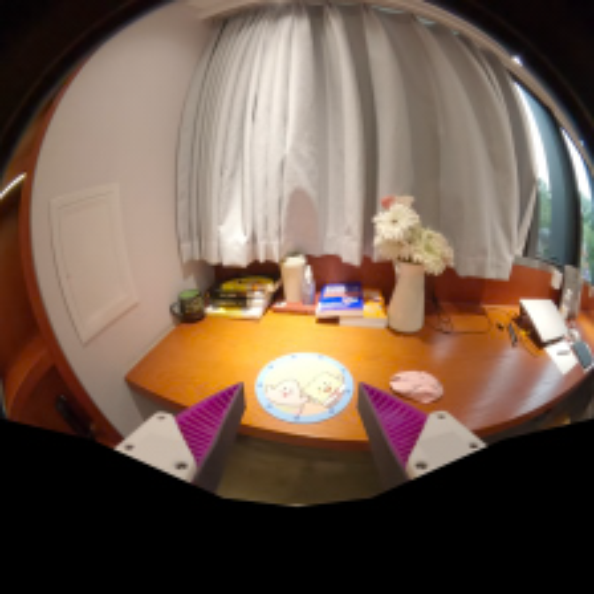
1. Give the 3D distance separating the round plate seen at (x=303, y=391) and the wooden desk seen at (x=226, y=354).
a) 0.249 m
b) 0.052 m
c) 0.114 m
a)
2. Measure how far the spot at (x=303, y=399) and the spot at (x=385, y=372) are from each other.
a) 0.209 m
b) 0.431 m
a)
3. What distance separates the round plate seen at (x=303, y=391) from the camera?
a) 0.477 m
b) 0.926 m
a)
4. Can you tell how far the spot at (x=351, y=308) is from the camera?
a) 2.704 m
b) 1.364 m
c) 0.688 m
c)
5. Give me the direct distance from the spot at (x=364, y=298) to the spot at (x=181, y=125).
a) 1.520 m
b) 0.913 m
b)
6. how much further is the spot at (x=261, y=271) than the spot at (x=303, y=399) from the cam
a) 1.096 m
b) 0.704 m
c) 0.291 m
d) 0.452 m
d)
